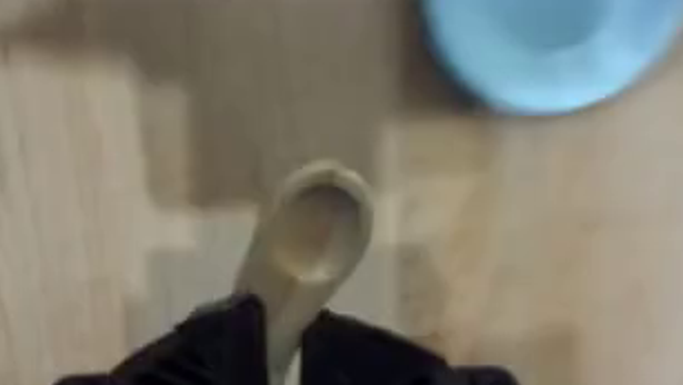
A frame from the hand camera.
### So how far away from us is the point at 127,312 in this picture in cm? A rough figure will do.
~27 cm

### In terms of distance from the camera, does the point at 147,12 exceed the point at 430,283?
No

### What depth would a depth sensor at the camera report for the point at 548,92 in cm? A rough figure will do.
~26 cm

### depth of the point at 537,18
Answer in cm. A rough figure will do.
~25 cm

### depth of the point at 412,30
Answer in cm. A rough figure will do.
~25 cm

